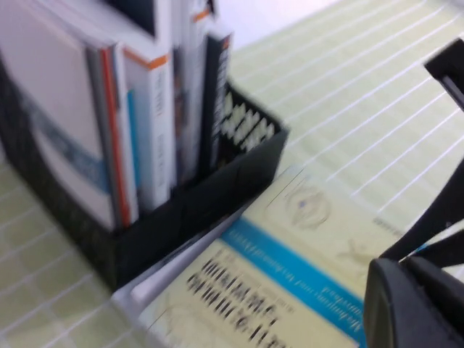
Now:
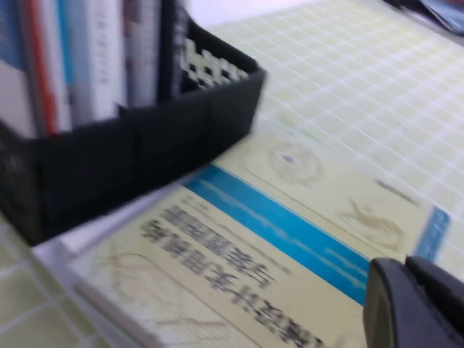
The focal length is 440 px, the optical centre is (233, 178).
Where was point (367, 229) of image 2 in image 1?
[360, 267]
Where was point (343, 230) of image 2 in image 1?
[339, 269]
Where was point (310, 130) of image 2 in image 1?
[331, 152]
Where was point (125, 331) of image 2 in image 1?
out of view
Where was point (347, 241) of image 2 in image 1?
[342, 280]
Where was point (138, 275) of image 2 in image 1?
[185, 319]
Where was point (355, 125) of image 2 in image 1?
[374, 141]
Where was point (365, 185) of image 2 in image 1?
[363, 223]
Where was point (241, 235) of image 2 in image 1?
[259, 281]
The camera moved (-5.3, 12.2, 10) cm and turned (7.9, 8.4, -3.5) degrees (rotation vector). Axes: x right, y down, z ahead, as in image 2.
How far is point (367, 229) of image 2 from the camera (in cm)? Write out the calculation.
Match in image 1: (360, 267)
Lens distortion: small
Without the rotation = (360, 267) rotated by (-7.9, -8.4, 3.5) degrees = (288, 334)
Parallax in y = 334 - 229 = 105 px
Pixels from centre = 334 - 178 = 156 px
Depth = (focal length * move down - pixels from centre * move ahead) / parallax = (440 * 12.2 - 156 * 10) / 105 = (5368 - 1560) / 105 = 3808 / 105 = 36.3 cm
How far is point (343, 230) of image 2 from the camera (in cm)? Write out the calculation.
Match in image 1: (339, 269)
Lens distortion: small
Without the rotation = (339, 269) rotated by (-7.9, -8.4, 3.5) degrees = (268, 336)
Parallax in y = 336 - 230 = 106 px
Pixels from centre = 336 - 178 = 158 px
Depth = (focal length * move down - pixels from centre * move ahead) / parallax = (440 * 12.2 - 158 * 10) / 106 = (5368 - 1580) / 106 = 3788 / 106 = 35.7 cm
